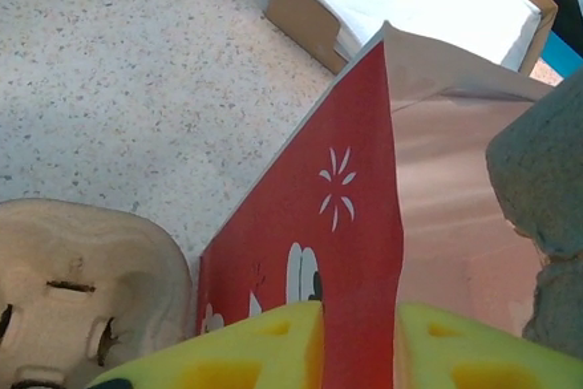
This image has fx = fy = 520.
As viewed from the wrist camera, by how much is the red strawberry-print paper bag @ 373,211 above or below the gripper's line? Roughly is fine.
Offset is 0.01 m up.
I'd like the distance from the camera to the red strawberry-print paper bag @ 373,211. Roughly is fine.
The depth is 0.11 m.
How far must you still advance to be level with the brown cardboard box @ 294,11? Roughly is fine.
Roughly 0.34 m.
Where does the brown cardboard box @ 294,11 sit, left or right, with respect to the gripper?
Hmm, left.
